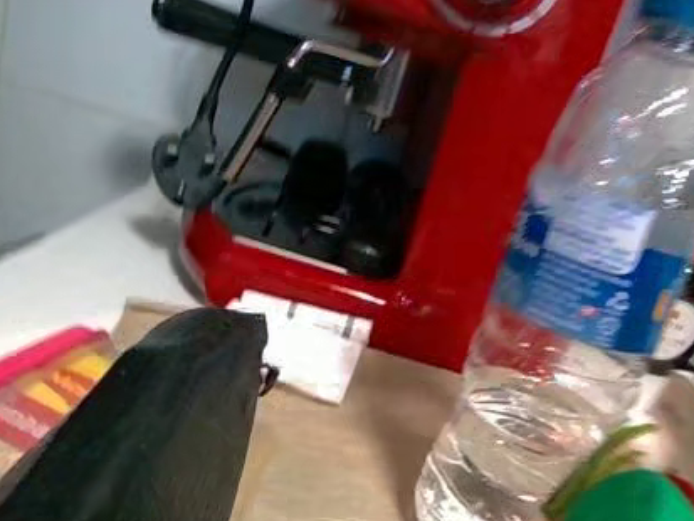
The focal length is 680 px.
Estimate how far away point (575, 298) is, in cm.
22.0
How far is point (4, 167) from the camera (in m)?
0.580
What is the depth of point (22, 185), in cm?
58.6
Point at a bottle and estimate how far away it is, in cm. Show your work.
Pixel: (627, 175)
Opposite edges: (508, 252), (663, 316)
Span in pixels = √((663 - 508)² + (316 - 252)²) = 168 px
Physical span ≈ 5.6 cm
Depth = focal length × physical span / span in pixels = 680 × 5.6 / 168 = 22.7 cm
